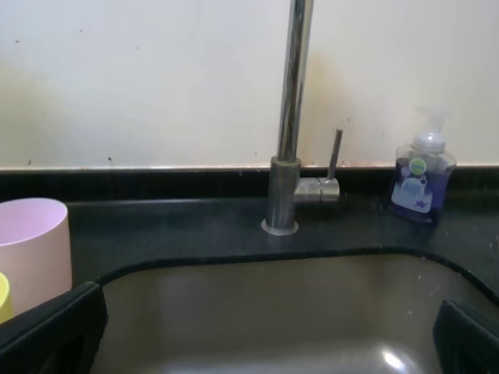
Input: Of the two objects the pink cup and the faucet, which is at the smaller distance from the gripper's fingertips?
Output: the pink cup
Input: Which side of the image would the soap bottle move toward on its way to the pink cup, the left or the right?
Output: left
Input: Is the sink basin @ <332, 315> farther from the gripper's fingertips than 60cm, taking the shortest straight path? True or false?
Output: false
Input: In camera depth, does carrying the pink cup to the soap bottle take it farther from the lens or closer to the lens?
Output: farther
Input: The soap bottle won't move. To reach it, does the pink cup go up or down in the image?
Output: up
